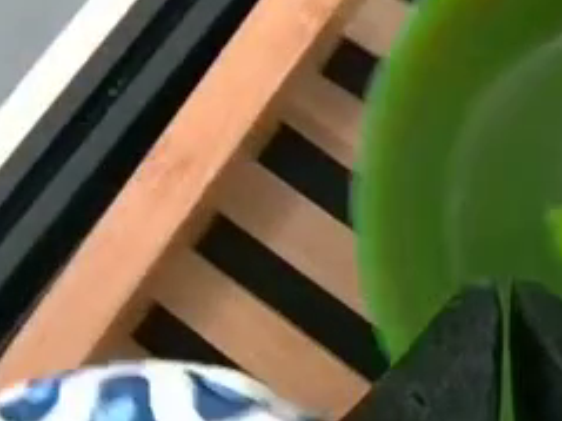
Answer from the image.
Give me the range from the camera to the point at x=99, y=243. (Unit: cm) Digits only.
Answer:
19
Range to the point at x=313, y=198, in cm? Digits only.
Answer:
19
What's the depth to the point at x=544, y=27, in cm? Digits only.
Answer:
14
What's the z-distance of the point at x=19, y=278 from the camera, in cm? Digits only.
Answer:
20
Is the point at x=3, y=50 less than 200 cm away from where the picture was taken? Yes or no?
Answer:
Yes.
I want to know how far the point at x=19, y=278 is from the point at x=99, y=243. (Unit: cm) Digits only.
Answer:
3
